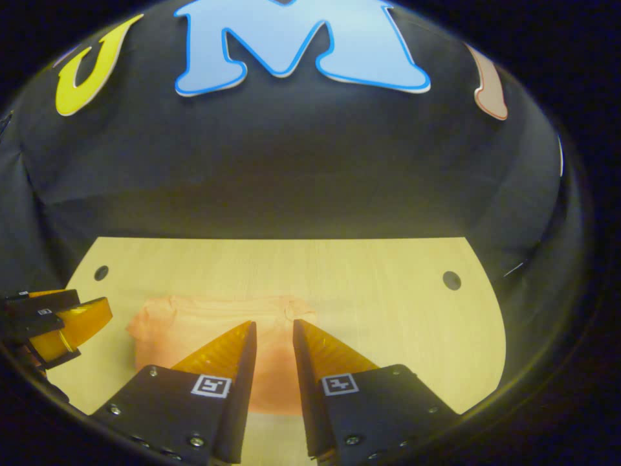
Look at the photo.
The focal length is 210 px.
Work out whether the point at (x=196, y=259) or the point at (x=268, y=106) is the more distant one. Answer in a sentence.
Checking the point at (x=196, y=259) against the point at (x=268, y=106), the farther from the camera turns out to be the point at (x=196, y=259).
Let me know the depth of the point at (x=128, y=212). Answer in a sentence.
The estimated depth of the point at (x=128, y=212) from the camera is 14.4 inches.
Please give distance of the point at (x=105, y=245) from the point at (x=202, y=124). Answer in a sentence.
Measured in 3D, the distance from the point at (x=105, y=245) to the point at (x=202, y=124) is 19.5 inches.
